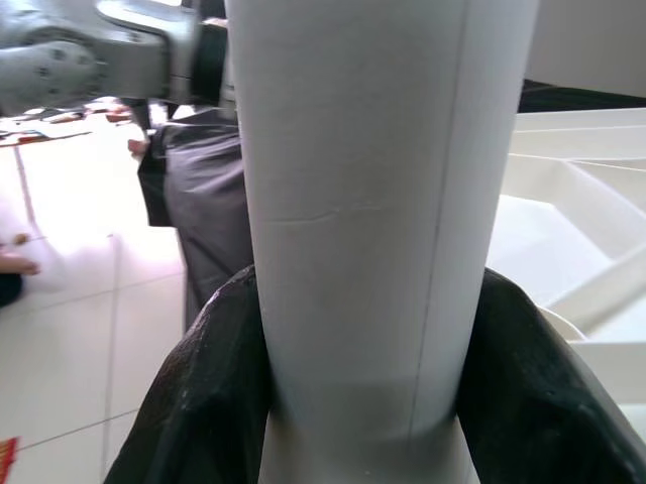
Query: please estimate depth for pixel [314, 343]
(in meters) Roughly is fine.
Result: 0.06m
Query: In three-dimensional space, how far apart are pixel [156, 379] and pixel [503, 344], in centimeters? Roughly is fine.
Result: 5cm
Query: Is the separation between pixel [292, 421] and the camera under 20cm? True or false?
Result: True
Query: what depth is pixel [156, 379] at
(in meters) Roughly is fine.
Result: 0.06m
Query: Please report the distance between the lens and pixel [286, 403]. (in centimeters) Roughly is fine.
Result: 7cm
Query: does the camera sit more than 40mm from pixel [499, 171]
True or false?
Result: True
